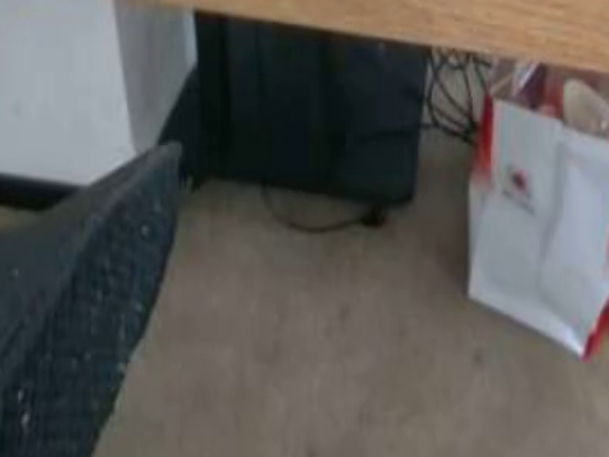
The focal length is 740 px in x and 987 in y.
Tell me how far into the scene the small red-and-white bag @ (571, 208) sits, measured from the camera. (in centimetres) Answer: Depth: 99.9 centimetres.
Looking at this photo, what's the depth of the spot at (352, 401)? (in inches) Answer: Roughly 44.1 inches from the viewpoint.
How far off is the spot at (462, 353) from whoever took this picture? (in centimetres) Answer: 114.5 centimetres or so.
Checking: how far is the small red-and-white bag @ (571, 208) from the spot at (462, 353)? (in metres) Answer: roughly 0.256 metres
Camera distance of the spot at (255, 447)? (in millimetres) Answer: The camera is 1097 millimetres from the spot at (255, 447).
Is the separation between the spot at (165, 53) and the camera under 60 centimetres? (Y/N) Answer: N
